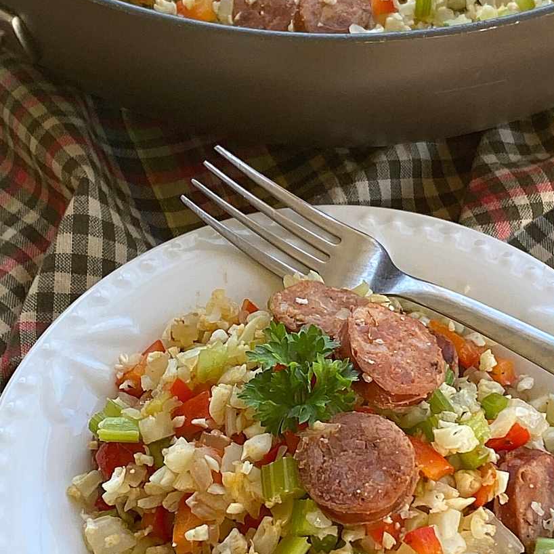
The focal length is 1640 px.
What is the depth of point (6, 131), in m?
0.67
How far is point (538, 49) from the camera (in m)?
0.57
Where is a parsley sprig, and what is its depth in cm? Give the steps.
Location: (298, 379)
Endpoints: (240, 394), (351, 365)
Span in pixels = √((351 − 240)² + (394 − 365)²) = 115 px
Real span ≈ 3.5 cm
Depth = focal length × real span / span in pixels = 1640 × 3.5 / 115 = 49.9 cm
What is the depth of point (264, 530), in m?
0.48
